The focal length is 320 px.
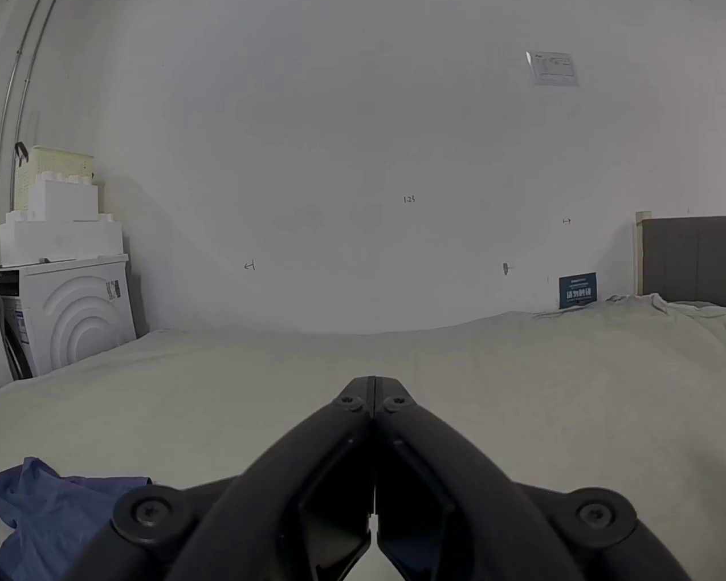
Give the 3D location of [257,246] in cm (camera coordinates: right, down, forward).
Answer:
(-42.0, -16.8, 122.8)

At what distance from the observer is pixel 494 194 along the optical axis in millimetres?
1086

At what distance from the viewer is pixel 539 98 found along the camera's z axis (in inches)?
38.89

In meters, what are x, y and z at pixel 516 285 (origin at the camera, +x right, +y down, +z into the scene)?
(0.577, -0.006, 1.136)

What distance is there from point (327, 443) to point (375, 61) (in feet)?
4.362

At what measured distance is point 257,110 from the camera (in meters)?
1.125

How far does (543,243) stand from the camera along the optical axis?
1096 mm

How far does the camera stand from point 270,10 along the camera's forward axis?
1024mm

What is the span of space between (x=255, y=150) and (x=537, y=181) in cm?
111.7

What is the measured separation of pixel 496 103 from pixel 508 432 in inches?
44.20

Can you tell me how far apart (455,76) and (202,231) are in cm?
121.4

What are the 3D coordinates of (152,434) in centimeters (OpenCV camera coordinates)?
(-40.4, 29.4, 50.9)

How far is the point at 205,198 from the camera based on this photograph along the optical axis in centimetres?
122.2

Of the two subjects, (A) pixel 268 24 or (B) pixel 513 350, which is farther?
(A) pixel 268 24

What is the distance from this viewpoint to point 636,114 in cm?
92.8

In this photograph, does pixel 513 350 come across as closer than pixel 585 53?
Yes

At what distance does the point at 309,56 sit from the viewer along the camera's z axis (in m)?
1.057

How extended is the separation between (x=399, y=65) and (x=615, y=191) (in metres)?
1.029

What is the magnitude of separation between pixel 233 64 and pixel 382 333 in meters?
1.285

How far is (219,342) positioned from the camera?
1.082 meters

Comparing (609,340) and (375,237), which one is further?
(375,237)
